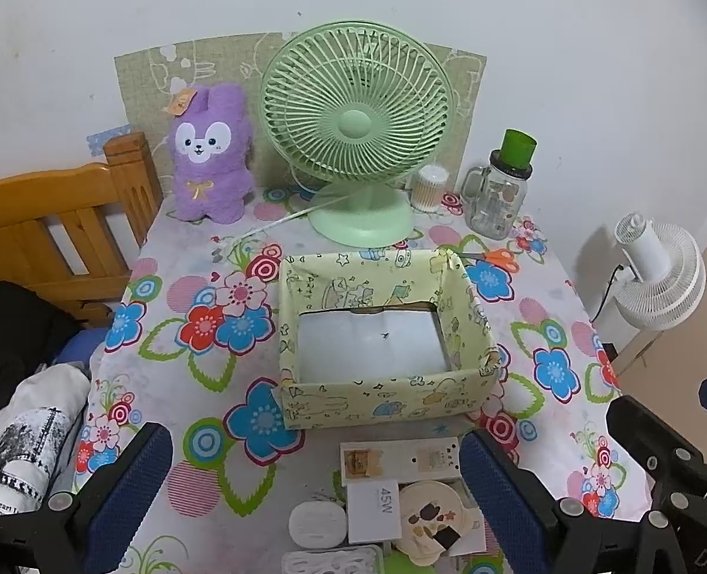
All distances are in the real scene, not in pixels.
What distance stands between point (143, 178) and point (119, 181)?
48 millimetres

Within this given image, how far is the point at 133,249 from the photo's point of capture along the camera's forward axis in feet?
2.200

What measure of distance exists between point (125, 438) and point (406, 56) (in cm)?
49.5

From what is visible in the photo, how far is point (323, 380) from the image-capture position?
37.7 cm

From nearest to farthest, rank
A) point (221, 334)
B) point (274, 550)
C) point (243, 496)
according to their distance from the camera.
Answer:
point (274, 550)
point (243, 496)
point (221, 334)

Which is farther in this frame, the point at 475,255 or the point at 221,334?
the point at 475,255

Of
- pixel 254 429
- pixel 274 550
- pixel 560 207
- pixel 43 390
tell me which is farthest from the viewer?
pixel 560 207

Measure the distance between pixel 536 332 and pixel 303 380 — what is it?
33.2 centimetres

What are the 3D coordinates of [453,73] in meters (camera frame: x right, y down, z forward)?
(0.175, -0.358, 0.510)

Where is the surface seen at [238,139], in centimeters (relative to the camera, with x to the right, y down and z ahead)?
(-16.5, -22.5, 48.9)

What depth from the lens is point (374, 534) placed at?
249 mm

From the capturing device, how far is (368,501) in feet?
0.884

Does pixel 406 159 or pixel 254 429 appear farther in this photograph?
pixel 406 159

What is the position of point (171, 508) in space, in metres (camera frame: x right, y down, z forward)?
(-0.171, 0.211, 0.265)

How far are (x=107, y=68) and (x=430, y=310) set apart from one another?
62.7cm

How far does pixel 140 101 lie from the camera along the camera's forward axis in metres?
0.464

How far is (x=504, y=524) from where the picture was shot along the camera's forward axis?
7.5cm

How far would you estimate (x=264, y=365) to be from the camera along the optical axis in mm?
388

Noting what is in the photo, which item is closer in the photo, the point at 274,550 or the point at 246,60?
the point at 274,550

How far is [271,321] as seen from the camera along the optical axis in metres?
0.430

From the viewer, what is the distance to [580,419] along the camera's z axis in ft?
1.227

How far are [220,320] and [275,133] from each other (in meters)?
0.240

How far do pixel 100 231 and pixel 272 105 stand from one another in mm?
483
